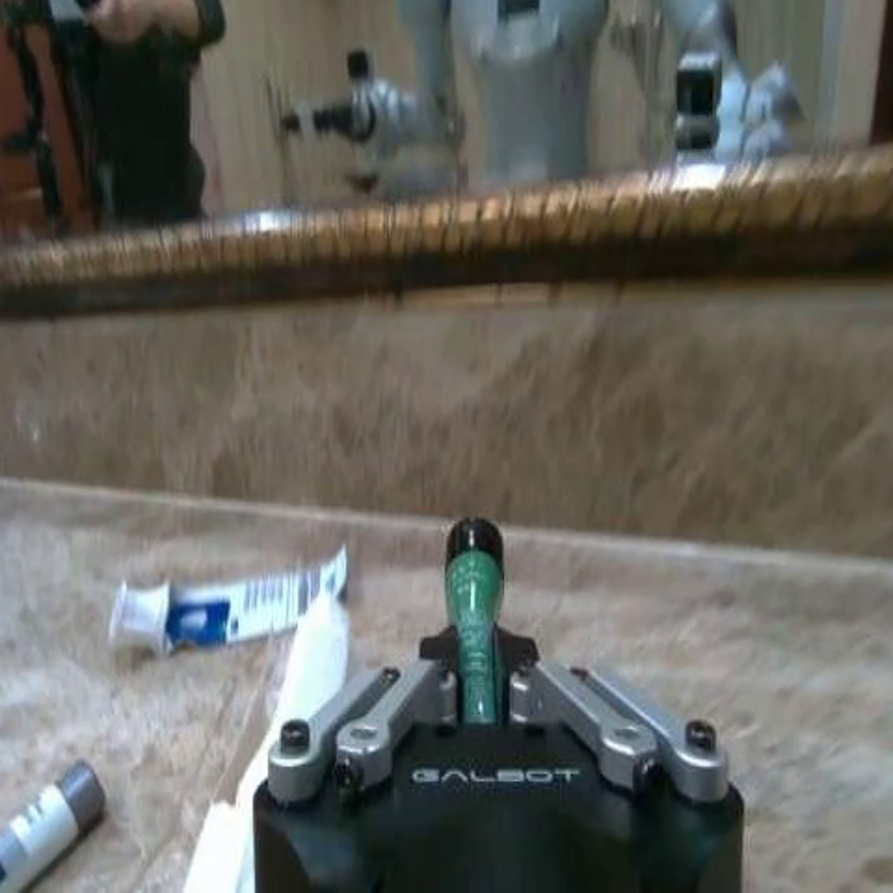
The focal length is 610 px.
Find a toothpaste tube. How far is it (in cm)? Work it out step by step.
Location: (164, 618)
Opposite edges: (111, 625), (342, 586)
Apparent span = sqrt((342 - 111)^2 + (625 - 586)^2) = 234 px
Physical span: about 14.0 cm
Depth = focal length * physical span / apparent span = 610 * 14.0 / 234 = 36.5 cm
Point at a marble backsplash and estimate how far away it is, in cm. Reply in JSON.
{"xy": [793, 417], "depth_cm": 34.9}
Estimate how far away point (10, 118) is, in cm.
210.8
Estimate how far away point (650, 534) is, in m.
0.401
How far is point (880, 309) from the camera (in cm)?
31.9
